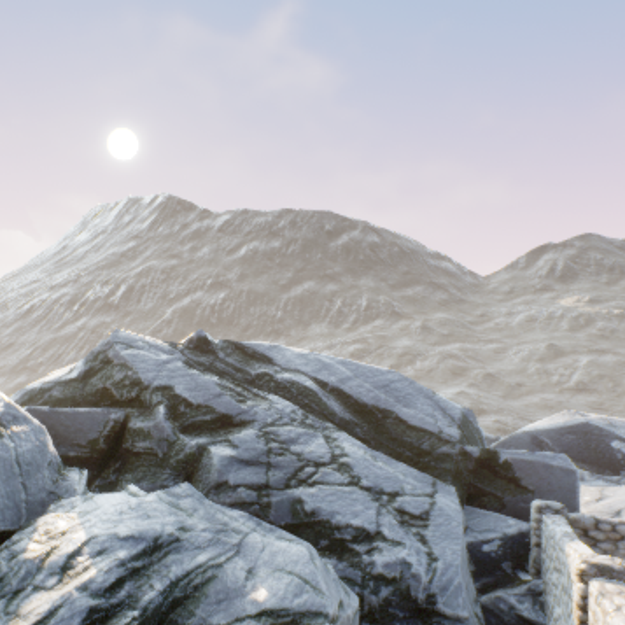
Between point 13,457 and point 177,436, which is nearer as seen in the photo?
point 13,457

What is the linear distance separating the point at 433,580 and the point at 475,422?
39.6 ft

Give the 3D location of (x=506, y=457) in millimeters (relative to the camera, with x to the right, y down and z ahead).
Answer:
(5453, 4285, 16879)

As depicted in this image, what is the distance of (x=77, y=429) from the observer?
14.1m

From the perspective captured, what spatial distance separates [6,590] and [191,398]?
7982mm

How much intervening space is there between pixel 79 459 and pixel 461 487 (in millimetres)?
10558

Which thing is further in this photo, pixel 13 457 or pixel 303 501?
pixel 303 501

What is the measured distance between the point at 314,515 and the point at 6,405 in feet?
22.1

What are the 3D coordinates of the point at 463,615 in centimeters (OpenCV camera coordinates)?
(283, 589, 1101)

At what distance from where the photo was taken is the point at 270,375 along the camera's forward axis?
56.6 feet

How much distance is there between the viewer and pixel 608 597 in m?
7.81

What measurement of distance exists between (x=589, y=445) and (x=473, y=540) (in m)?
10.9

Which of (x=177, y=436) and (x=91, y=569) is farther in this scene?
(x=177, y=436)

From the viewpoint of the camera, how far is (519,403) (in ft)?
183

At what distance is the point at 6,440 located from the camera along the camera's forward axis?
916cm

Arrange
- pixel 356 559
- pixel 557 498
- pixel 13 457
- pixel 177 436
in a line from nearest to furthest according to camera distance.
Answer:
pixel 13 457, pixel 356 559, pixel 177 436, pixel 557 498

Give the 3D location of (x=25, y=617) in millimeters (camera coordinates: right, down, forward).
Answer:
(-3615, 3863, 6422)

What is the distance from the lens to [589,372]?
208ft

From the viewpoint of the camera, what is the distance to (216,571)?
8180 mm

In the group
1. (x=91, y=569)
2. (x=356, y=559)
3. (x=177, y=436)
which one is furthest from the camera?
(x=177, y=436)

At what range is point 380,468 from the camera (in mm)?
14165

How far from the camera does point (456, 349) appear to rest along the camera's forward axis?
73997 mm

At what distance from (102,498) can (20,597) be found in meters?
2.77
